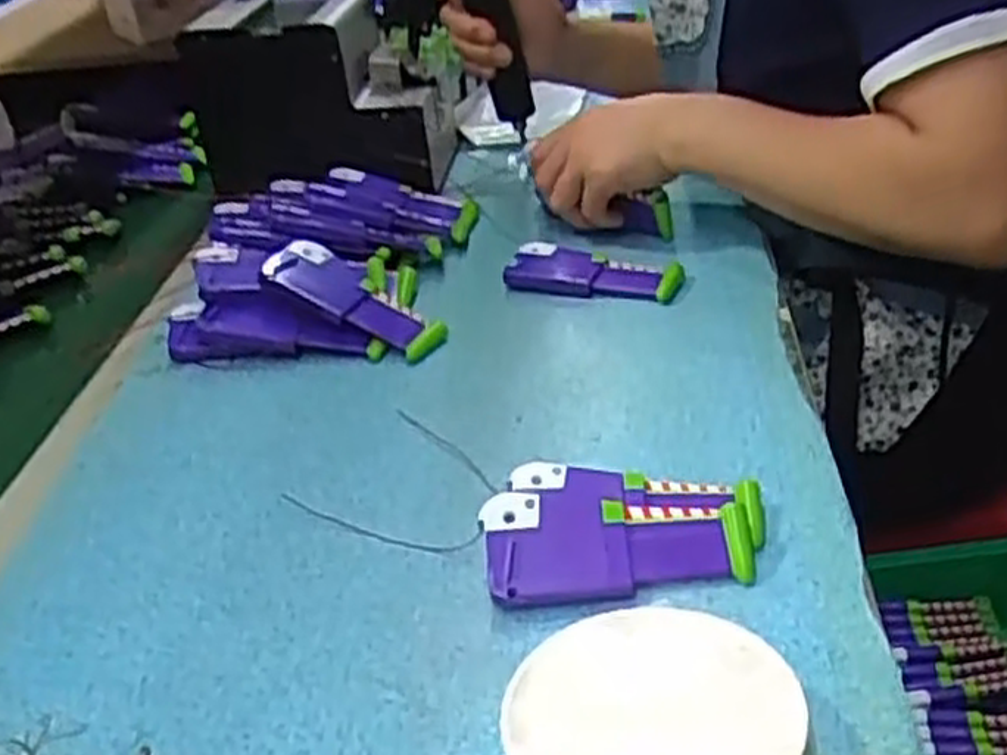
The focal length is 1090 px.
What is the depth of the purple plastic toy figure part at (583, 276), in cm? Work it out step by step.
Endpoints: (506, 265), (682, 287)
Physical span ≈ 12.3 cm
Span in the image = √((682 − 506)² + (287 − 265)²) = 177 px
Distance from the camera = focal length × physical span ÷ span in the image = 1090 × 12.3 ÷ 177 = 75.7 cm
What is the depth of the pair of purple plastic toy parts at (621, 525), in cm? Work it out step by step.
Endpoints: (479, 527), (766, 527)
Physical span ≈ 13.4 cm
Span in the image = 766 − 479 = 287 px
Distance from the camera = focal length × physical span ÷ span in the image = 1090 × 13.4 ÷ 287 = 50.9 cm
